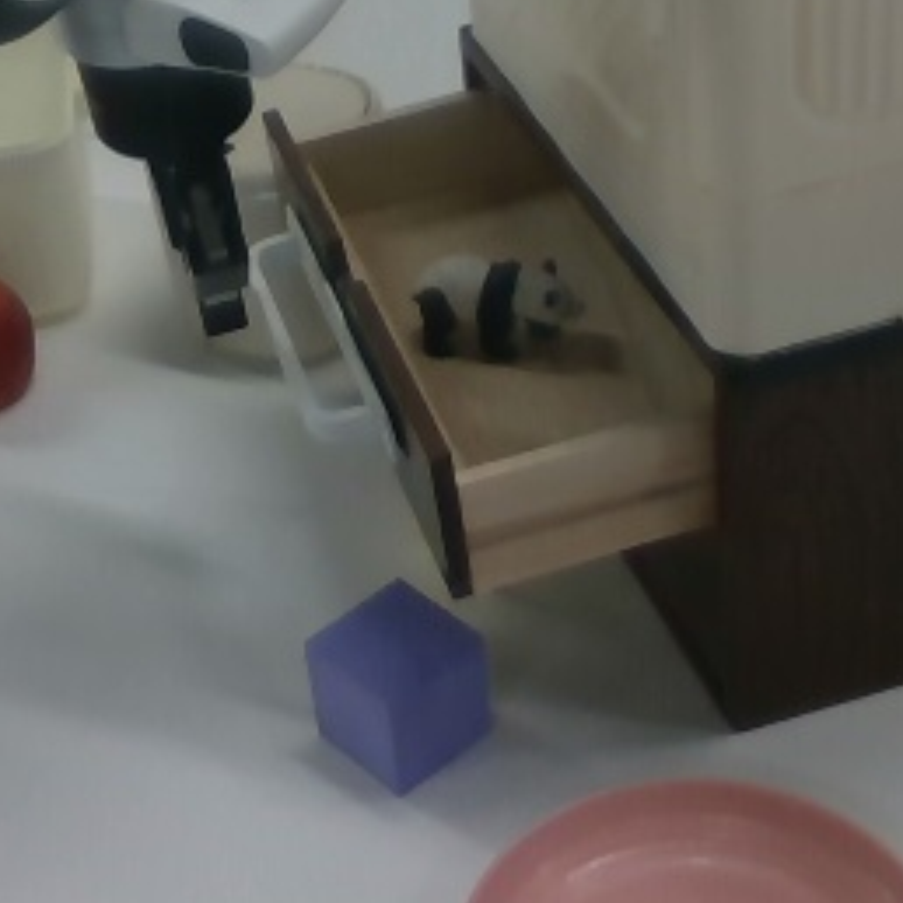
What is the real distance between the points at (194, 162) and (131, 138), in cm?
3.0
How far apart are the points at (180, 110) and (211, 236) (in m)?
0.061
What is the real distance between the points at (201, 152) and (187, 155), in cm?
0.6
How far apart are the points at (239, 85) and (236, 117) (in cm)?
1.4
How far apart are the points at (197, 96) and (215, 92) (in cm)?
0.9
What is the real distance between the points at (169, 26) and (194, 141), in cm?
7.2
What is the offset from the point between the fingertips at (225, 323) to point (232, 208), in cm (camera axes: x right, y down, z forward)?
0.6, -5.4, -6.3
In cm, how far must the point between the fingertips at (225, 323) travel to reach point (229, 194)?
9.2
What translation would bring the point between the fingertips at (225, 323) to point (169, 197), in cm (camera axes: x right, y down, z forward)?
-2.3, -5.9, -7.7
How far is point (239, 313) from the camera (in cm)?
102.7
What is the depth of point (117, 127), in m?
0.933
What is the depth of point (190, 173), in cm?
94.2
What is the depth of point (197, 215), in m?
0.948
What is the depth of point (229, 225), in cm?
99.1
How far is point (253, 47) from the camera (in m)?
0.863
